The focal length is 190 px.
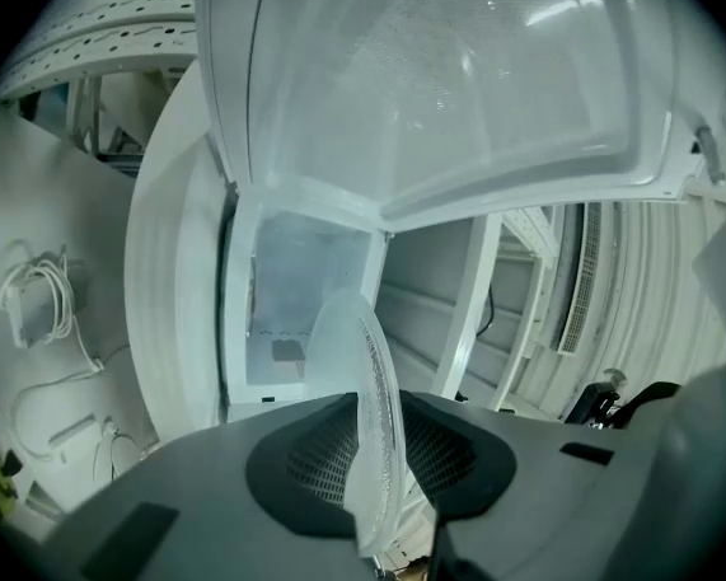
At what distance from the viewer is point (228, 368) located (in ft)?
0.869

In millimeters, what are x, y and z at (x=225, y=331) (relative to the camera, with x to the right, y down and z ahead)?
(-209, 60, 254)

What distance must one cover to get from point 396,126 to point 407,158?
3.6 centimetres

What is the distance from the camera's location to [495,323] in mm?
623

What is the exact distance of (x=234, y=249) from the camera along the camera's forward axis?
9.33 inches

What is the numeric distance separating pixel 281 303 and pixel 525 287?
793mm

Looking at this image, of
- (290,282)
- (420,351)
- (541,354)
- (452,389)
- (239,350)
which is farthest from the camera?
(541,354)

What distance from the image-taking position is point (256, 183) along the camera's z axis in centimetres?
20.9

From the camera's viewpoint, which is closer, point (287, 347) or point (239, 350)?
point (239, 350)

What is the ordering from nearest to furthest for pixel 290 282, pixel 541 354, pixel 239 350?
pixel 239 350
pixel 290 282
pixel 541 354

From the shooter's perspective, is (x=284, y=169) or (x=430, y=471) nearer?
(x=430, y=471)

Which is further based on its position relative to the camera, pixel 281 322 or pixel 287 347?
pixel 281 322

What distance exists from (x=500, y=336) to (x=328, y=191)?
28.50 inches

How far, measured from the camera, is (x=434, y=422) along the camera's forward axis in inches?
2.77

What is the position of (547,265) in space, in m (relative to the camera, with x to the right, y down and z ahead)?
(0.663, -0.098, 0.524)

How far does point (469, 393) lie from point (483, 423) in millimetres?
800

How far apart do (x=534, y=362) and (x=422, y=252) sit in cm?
147.6

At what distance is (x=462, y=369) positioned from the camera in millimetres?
337

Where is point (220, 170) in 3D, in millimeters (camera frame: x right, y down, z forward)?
(-161, -135, 170)

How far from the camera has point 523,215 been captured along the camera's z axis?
35.2 centimetres

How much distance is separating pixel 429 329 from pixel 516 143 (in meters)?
0.369

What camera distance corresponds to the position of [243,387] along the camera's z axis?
277 mm

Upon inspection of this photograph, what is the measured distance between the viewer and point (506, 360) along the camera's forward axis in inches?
22.00
